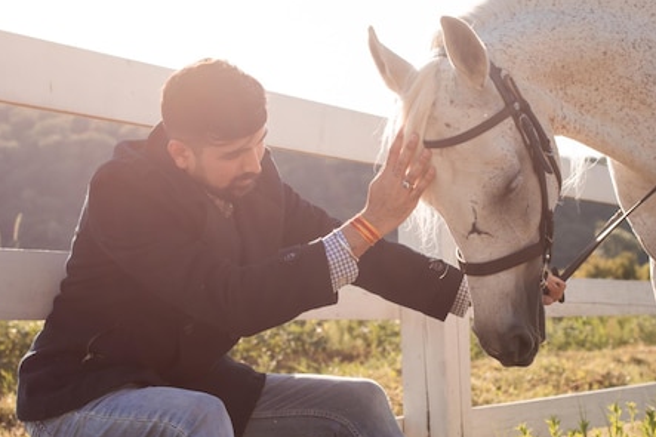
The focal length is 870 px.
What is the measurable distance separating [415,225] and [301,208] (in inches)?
32.8

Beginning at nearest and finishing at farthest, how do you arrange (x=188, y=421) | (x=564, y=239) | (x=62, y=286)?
(x=188, y=421) < (x=62, y=286) < (x=564, y=239)

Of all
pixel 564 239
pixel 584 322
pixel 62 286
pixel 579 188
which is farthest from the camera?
pixel 564 239

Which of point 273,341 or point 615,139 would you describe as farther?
point 273,341

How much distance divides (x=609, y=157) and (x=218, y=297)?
1.34 metres

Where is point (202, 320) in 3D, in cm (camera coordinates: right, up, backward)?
(-32, -26, -224)

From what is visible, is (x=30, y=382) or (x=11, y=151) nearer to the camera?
(x=30, y=382)

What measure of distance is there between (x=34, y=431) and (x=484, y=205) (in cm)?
131

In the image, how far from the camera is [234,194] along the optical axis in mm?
2393

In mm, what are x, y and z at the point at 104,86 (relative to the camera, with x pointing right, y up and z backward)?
(-685, 404, -2674)

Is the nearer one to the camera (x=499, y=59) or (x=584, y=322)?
(x=499, y=59)

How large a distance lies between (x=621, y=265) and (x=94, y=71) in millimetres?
13027

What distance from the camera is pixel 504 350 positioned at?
224 cm

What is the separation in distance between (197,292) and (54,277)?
66cm

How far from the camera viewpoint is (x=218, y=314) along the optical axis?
215 cm

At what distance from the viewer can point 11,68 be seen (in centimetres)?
245

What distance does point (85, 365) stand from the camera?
2.21 m

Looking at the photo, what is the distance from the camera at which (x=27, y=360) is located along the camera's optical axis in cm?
226

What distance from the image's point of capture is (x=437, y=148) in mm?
2243

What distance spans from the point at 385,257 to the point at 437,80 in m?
0.65

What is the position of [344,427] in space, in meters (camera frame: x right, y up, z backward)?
(0.05, -0.60, -2.50)

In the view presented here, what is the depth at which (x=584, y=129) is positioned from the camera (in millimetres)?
2550

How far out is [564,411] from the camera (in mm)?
4298
